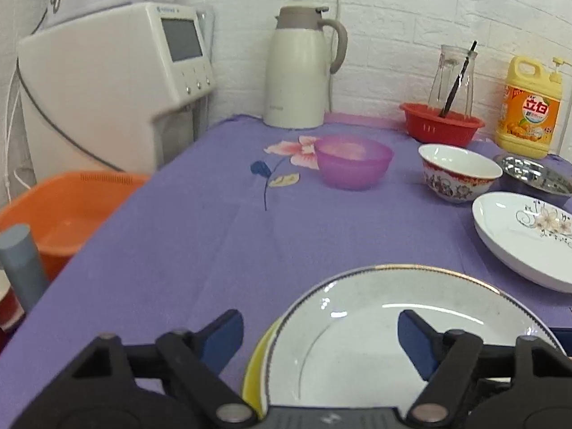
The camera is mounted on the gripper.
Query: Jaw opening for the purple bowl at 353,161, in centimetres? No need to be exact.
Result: Close to 9 centimetres.
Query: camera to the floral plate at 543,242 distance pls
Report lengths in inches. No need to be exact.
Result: It's roughly 13 inches from the lens.
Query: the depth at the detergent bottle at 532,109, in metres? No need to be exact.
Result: Maybe 0.63 metres.
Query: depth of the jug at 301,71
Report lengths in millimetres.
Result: About 591 millimetres.
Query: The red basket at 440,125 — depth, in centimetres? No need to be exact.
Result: Depth: 59 centimetres.
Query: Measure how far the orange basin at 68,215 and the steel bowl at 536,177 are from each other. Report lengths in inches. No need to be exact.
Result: approx 36 inches
